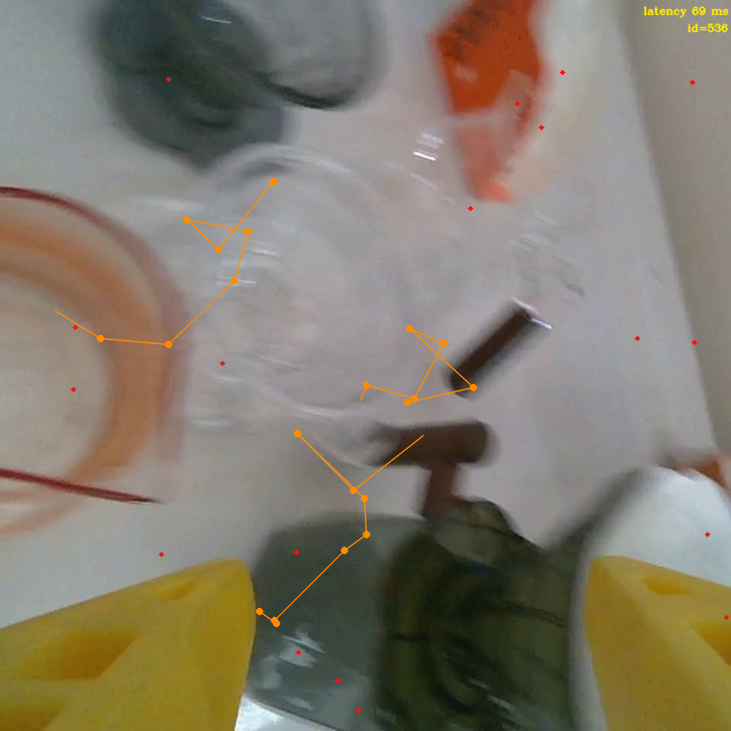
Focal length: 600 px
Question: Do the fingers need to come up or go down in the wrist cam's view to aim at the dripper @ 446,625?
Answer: For the jaws to point directly at the dripper @ 446,625, the camera frame direction is down.

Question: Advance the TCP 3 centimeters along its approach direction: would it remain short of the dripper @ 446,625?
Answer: Yes.

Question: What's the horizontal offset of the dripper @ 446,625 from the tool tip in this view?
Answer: In the left-right direction, the dripper @ 446,625 is displaced from the claw by 1.1 centimeters to the right.

